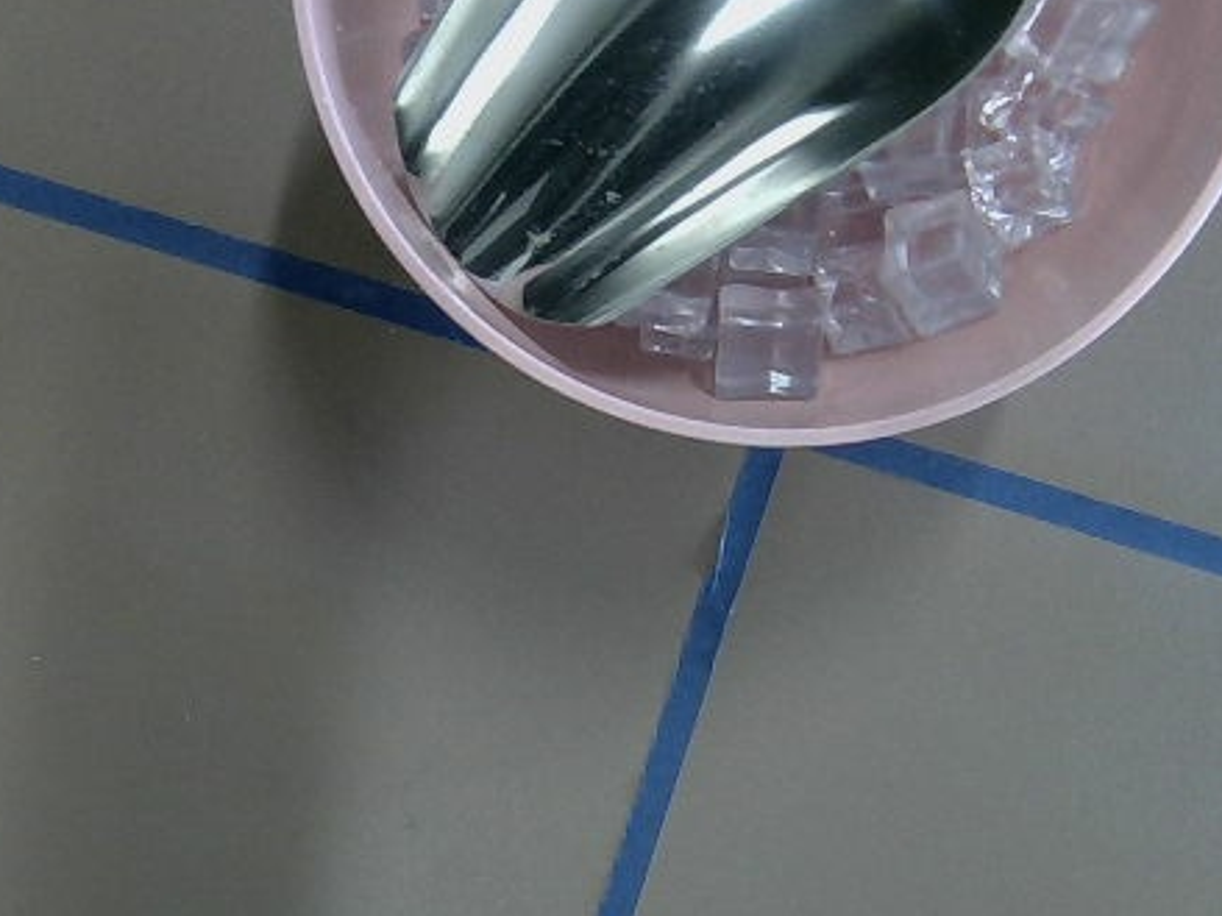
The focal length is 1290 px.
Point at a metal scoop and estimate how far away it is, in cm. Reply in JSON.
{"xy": [649, 70], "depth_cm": 28.2}
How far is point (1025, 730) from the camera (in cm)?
36.4
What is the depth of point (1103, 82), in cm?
30.0
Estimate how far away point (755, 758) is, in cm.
36.6
